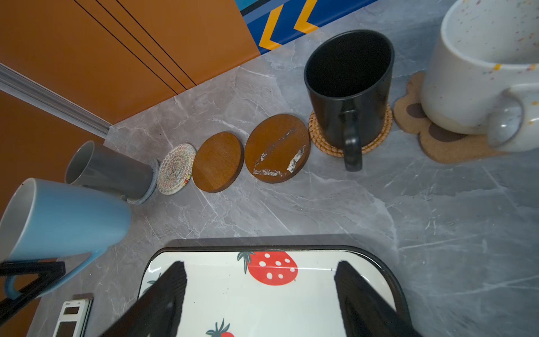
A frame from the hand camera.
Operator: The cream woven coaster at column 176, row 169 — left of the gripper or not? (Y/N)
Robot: Y.
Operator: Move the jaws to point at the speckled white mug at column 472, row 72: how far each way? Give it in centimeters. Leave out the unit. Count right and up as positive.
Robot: [15.6, 8.0]
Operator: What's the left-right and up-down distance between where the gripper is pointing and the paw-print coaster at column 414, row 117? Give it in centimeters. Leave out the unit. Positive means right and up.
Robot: [18.4, 3.1]
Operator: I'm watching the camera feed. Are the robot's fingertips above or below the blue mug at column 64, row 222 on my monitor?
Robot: Below.
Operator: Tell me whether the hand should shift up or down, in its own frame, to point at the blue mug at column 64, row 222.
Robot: down
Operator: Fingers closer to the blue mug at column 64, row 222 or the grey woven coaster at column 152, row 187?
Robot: blue mug
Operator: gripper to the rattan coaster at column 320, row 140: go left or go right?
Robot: right
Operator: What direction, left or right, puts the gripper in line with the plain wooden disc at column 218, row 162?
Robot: left
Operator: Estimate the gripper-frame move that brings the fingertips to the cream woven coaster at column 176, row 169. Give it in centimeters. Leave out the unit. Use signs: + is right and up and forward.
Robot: [-17.2, -9.7, 28.0]
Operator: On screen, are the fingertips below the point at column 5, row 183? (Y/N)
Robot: Y.
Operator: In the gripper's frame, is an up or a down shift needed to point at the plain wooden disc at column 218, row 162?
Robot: down
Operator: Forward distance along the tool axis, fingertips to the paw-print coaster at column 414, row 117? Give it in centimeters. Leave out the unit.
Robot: 16.2
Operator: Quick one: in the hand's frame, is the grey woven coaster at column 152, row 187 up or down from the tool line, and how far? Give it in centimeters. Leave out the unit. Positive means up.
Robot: -13.8
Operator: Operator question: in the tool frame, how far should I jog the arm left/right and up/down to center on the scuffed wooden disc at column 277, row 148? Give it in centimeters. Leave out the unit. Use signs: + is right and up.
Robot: [2.5, -2.6]
